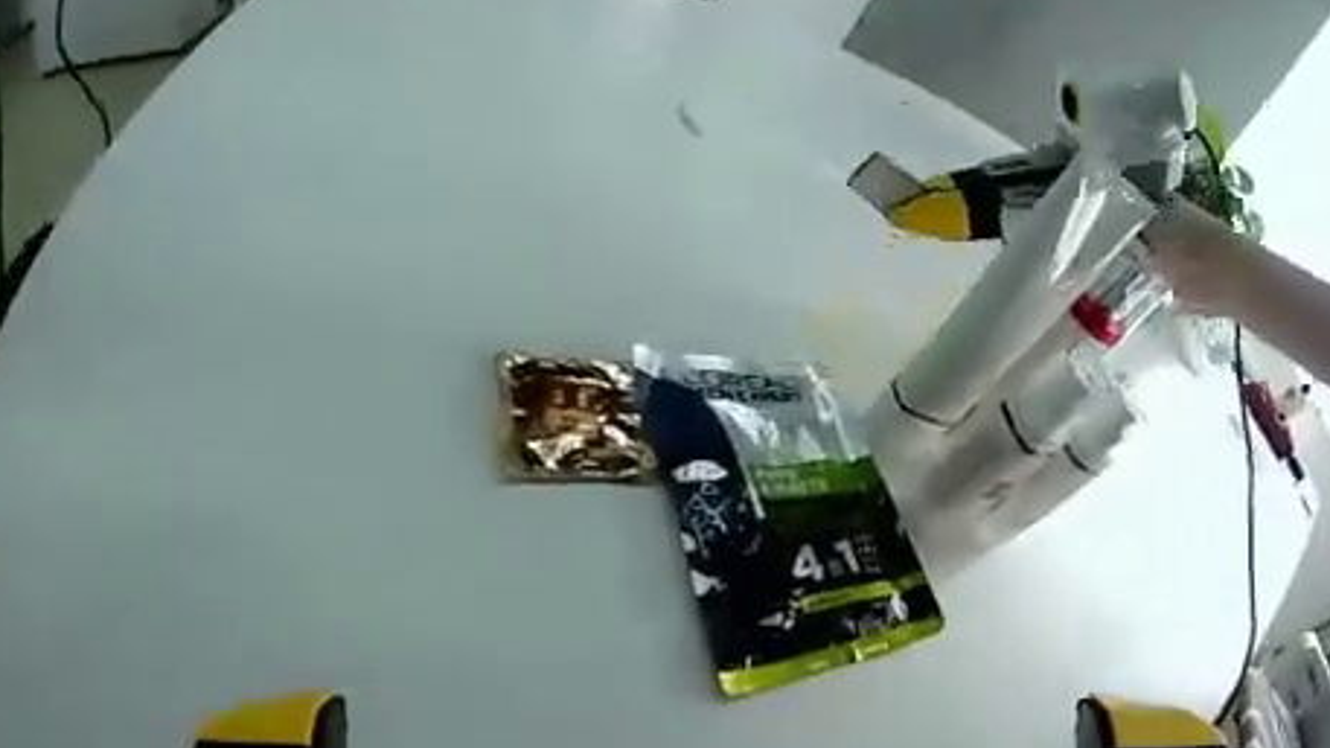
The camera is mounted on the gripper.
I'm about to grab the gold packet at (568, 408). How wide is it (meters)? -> 0.06 m
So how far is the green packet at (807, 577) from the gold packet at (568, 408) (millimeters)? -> 121 mm
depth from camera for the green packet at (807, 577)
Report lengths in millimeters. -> 247 mm
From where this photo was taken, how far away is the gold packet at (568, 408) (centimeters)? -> 25 cm
